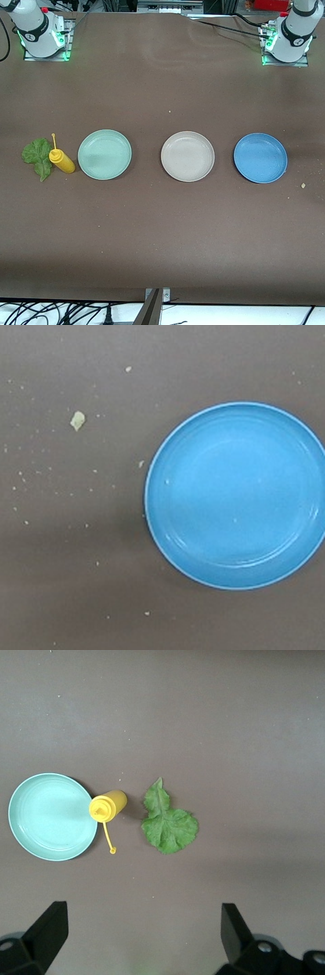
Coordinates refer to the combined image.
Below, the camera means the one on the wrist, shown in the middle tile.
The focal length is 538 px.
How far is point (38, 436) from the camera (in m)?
0.568
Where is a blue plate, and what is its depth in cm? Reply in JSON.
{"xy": [241, 495], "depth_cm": 57.2}
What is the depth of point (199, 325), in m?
0.554
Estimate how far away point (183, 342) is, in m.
0.556
